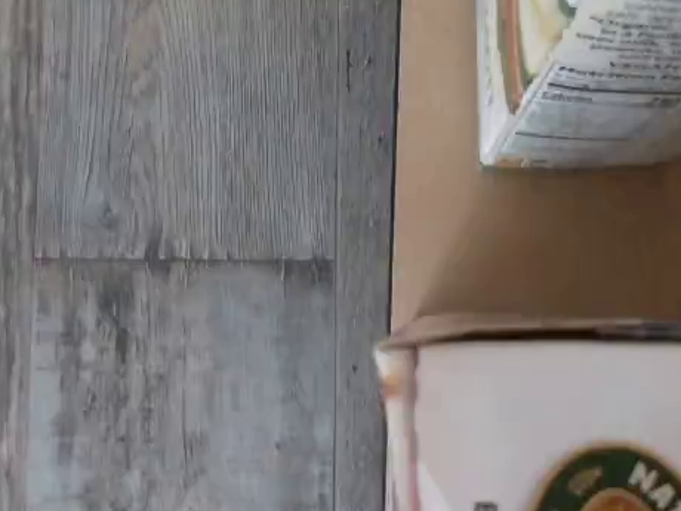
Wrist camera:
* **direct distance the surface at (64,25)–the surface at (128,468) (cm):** 20
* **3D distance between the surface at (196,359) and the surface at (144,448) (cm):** 4
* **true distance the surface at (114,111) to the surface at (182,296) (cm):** 9
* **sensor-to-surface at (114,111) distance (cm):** 41
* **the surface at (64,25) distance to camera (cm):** 41
